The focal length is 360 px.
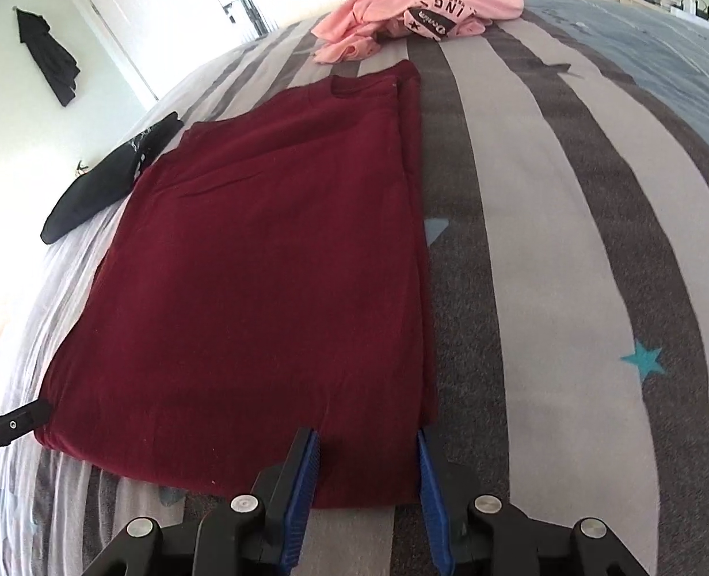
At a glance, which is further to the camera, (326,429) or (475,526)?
(326,429)

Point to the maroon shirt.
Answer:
(273,292)

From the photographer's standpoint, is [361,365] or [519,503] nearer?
[519,503]

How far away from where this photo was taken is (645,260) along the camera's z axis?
0.13m

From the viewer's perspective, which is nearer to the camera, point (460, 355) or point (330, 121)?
point (460, 355)

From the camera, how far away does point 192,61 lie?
1812 mm

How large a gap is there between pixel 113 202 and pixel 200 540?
1.581 feet

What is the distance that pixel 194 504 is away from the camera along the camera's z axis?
0.411 feet

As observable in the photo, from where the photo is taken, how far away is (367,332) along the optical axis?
0.459 ft

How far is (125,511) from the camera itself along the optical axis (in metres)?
0.13

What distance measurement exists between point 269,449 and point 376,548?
5.7cm

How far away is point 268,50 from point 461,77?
0.55m

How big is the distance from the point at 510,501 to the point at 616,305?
0.301 feet

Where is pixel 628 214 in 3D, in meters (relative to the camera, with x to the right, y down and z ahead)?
(0.142, -0.045, 0.143)

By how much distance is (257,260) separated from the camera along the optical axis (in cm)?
18.6

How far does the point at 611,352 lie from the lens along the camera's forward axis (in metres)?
0.11

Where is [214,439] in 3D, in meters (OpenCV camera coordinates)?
(-0.062, 0.064, 0.135)

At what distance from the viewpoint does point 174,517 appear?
0.12 meters
